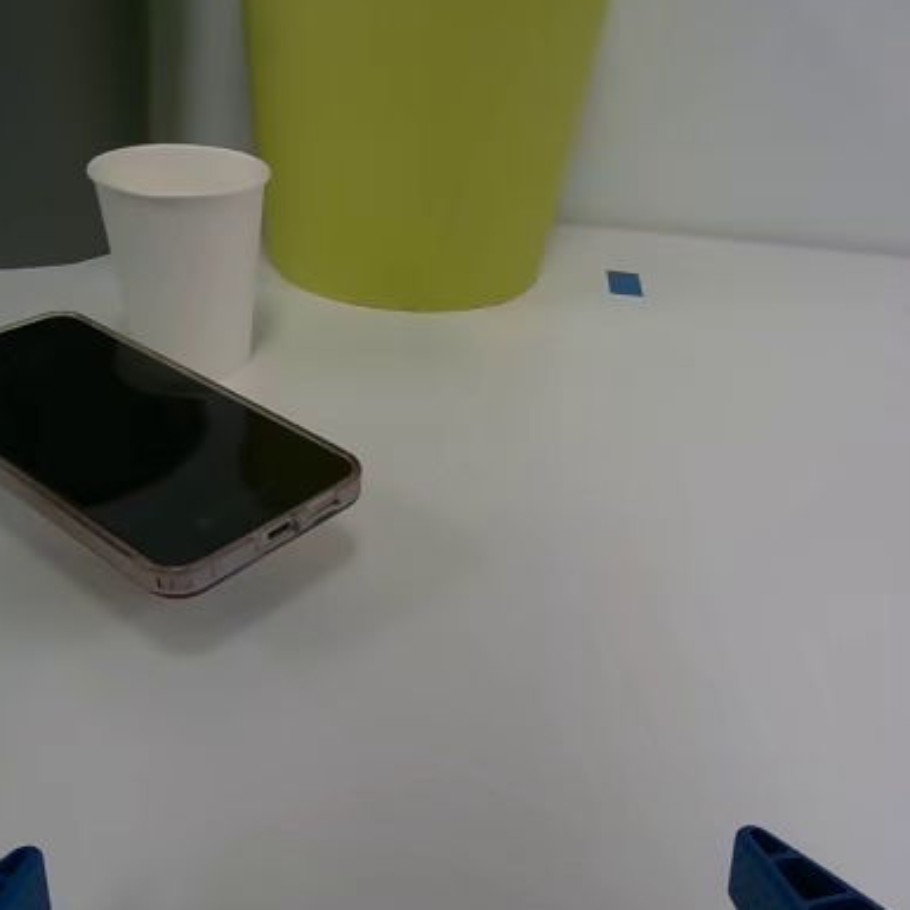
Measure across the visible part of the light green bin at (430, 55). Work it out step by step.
Physical span ≈ 16.2 cm
Edge pixels: (251, 76), (588, 76)
Span in the image = 588 - 251 = 337 px
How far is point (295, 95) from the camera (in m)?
0.427
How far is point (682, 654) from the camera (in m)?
0.286
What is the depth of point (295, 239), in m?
0.479
